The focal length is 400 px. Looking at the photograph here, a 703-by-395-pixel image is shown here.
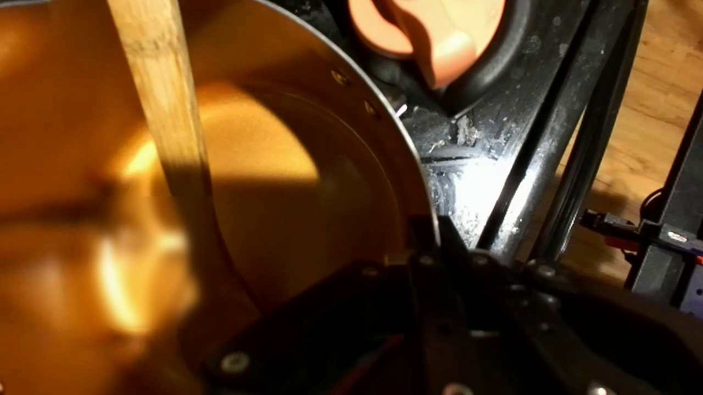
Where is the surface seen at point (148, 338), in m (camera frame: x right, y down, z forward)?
(-0.107, 0.073, 0.208)

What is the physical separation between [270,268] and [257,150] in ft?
0.201

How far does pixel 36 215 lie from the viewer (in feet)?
0.634

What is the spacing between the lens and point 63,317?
0.195 m

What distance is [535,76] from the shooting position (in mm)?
301

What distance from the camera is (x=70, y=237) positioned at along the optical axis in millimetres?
203

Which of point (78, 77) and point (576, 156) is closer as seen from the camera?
point (78, 77)

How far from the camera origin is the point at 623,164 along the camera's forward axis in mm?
1187

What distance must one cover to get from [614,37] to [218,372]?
1.128 feet

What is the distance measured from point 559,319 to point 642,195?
1355 mm

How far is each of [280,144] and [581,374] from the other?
6.38 inches

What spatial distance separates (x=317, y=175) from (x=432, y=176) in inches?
4.98

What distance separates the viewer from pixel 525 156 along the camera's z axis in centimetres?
29.9

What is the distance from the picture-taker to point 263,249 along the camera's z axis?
207 millimetres

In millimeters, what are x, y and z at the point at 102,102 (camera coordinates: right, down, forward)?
(-118, -45, 189)

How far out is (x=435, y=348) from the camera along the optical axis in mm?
81

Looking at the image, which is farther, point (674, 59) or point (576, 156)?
point (674, 59)

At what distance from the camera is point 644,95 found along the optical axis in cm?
118.9

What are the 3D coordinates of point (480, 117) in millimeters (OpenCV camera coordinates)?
(94, -60, 301)

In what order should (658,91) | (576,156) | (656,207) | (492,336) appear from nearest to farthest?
(492,336) → (576,156) → (656,207) → (658,91)

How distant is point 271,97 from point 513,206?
0.195 meters

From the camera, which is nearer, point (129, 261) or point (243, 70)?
point (243, 70)

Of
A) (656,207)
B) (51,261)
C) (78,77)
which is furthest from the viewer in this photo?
(656,207)
